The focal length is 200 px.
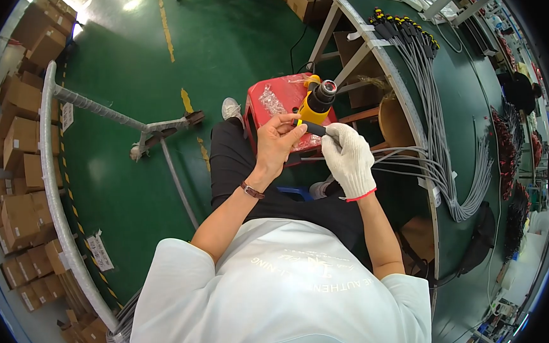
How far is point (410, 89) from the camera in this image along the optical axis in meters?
0.363

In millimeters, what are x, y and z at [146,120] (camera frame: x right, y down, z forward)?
(-915, -370, 1157)

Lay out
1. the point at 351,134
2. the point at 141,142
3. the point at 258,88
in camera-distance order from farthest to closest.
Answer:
the point at 141,142
the point at 258,88
the point at 351,134

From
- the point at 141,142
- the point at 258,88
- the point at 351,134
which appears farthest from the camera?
the point at 141,142

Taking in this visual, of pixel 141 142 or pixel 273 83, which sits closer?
pixel 273 83

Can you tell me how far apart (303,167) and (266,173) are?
0.751 meters

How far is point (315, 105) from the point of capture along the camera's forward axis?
43.8 centimetres

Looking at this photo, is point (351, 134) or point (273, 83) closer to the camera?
point (351, 134)

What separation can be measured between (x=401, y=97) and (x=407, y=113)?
3.9 cm

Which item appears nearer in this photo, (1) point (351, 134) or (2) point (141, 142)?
(1) point (351, 134)

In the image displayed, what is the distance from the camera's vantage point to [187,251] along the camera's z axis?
0.261 metres

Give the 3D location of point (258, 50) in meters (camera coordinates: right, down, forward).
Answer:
(-0.089, -0.731, 1.011)

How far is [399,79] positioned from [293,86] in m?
0.363

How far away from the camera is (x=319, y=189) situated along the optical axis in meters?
0.987

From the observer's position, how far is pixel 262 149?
34.5 cm

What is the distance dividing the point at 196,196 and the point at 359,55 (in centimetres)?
106.5

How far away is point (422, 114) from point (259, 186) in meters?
0.425

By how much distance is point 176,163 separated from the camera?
40.80 inches

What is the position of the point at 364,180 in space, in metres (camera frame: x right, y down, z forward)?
(0.159, 0.015, 0.317)

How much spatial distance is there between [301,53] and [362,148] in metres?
1.050

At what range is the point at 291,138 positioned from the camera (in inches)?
13.08

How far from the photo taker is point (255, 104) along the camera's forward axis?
61.8cm

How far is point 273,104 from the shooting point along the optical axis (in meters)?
0.617
